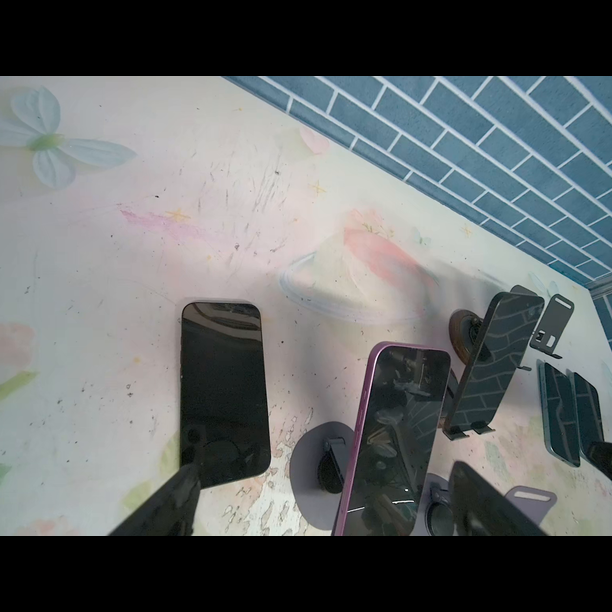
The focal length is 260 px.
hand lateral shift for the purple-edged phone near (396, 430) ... Right: 5 cm.
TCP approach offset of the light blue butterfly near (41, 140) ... 24 cm.
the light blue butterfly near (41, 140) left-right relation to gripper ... Left.
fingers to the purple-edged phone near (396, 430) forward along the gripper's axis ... 7 cm.
